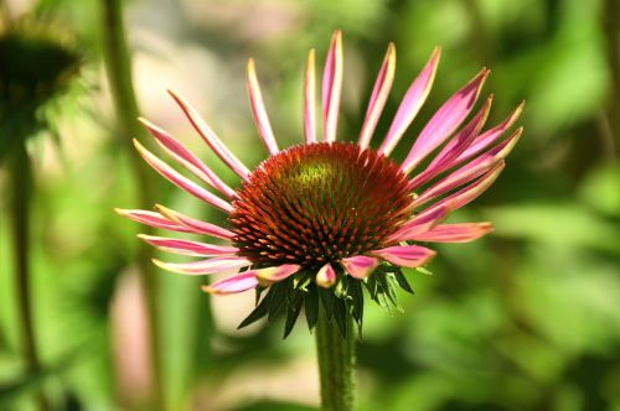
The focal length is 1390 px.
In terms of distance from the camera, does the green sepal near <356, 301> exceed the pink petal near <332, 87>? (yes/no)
No

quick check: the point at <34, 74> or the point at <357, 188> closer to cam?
Closer: the point at <357, 188>

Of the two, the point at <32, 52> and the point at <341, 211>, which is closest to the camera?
The closer one is the point at <341, 211>.

